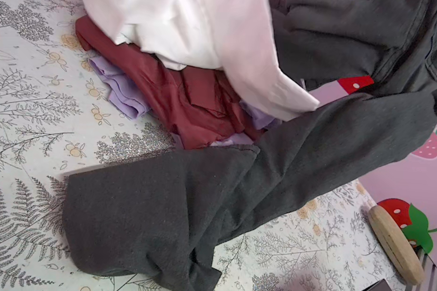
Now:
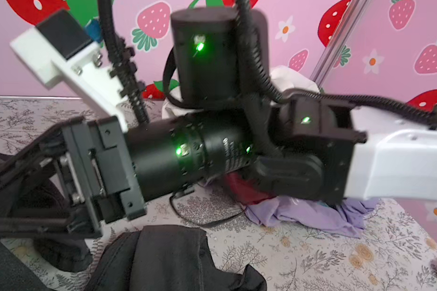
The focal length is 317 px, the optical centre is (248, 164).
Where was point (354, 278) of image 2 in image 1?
[300, 231]
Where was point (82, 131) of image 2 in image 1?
moved
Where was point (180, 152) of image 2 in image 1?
moved
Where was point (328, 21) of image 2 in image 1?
out of view
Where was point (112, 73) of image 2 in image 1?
moved
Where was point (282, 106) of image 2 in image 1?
moved
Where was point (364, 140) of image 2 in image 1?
moved
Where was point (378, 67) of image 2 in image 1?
out of view
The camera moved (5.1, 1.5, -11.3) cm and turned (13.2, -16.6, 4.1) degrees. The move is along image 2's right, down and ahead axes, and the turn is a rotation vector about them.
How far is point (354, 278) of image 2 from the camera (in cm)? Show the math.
Same point in image 1: (300, 231)
Lens distortion: small, but non-square pixels can throw off triangulation
Depth ≈ 53.9 cm
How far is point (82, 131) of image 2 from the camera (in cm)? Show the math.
Same point in image 1: it moved, so can't triangulate
Depth ≈ 18.2 cm
